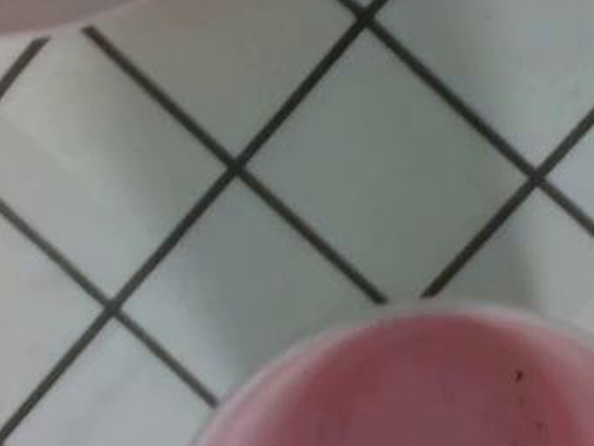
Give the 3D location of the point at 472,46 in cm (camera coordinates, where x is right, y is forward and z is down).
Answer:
(4.0, 24.1, -4.0)

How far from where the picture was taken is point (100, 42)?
26.1cm

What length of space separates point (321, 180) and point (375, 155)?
0.56 inches

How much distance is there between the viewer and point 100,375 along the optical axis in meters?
0.26

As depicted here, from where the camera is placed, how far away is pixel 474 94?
24.2cm

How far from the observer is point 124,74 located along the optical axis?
26.0 centimetres

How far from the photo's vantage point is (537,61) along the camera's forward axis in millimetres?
238

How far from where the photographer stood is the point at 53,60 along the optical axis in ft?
0.86

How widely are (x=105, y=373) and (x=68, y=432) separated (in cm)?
1.8

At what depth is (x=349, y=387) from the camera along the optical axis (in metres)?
0.24

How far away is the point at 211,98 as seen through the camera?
0.26 m

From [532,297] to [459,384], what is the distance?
0.03 metres

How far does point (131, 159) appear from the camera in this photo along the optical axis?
0.26 meters

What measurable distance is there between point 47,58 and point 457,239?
0.358 ft

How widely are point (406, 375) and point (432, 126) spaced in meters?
0.06

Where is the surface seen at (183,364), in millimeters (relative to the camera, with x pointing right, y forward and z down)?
(-28, 261, 36)

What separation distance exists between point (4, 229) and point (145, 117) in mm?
45

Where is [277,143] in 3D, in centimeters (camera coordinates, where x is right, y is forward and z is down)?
(-0.5, 25.3, -1.9)
